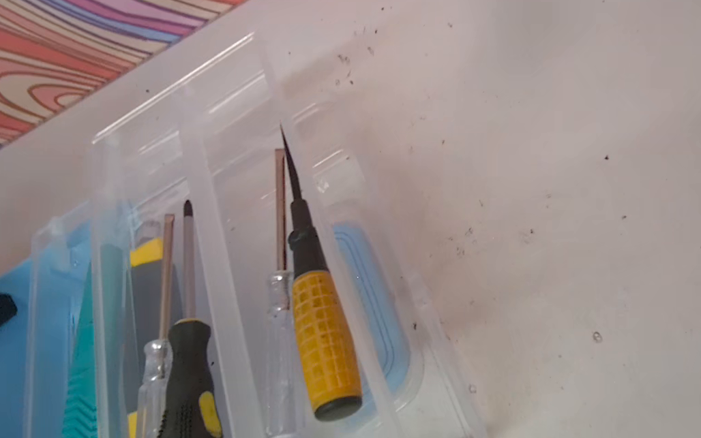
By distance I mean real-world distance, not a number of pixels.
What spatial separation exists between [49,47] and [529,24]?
0.55 m

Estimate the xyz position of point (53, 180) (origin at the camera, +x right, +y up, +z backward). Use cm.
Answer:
(-33.0, 3.9, -55.3)

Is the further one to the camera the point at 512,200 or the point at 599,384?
the point at 512,200

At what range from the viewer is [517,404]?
252 mm

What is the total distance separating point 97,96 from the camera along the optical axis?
588 mm

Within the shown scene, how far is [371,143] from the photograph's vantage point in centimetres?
38.1

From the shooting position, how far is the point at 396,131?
14.71 inches

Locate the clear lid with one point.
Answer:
[425, 429]

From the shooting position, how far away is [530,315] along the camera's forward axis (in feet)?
0.88

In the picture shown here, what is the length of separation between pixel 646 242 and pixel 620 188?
38 millimetres

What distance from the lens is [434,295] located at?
30.2 cm

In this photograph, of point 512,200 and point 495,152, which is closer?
point 512,200

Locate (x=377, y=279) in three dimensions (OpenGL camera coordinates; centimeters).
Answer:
(2.0, -4.1, -32.5)

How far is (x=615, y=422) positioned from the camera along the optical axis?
0.23 metres

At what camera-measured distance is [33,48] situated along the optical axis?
584mm

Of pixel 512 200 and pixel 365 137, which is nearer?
pixel 512 200

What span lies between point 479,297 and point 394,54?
0.23 metres

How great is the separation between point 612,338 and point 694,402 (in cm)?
4.7
